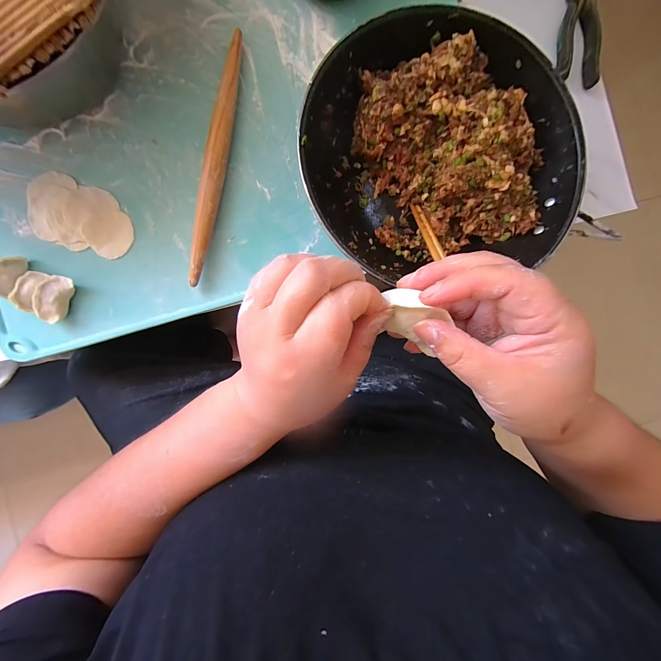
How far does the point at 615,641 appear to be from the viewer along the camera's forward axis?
123mm

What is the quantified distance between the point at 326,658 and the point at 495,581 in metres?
0.088

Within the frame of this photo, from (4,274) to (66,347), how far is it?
0.103 metres

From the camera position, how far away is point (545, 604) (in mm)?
133

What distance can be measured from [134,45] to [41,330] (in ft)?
1.235

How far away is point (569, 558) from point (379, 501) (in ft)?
0.329

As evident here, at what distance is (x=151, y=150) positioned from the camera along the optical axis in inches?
14.26

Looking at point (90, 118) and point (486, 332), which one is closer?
point (486, 332)

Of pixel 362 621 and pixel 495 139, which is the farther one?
pixel 495 139

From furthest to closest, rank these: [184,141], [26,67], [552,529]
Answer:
[184,141], [26,67], [552,529]

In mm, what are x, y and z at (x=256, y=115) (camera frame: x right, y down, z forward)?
(-99, -286, 374)

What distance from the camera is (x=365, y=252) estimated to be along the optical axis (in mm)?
353

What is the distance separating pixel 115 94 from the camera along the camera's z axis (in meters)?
0.359

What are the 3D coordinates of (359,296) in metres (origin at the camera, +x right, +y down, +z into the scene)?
(0.014, -0.016, 0.133)

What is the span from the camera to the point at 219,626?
0.419 feet

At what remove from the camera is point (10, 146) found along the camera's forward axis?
345 mm

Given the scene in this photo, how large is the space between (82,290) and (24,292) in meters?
0.052

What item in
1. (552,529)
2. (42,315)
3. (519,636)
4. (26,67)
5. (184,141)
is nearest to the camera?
(519,636)

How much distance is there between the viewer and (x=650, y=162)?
1.326m

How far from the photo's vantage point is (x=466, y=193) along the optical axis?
13.25 inches

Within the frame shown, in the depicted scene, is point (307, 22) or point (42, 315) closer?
point (42, 315)

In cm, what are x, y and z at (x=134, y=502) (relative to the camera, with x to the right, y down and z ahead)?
(-13.1, 11.5, 18.8)

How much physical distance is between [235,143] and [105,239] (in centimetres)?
20.5
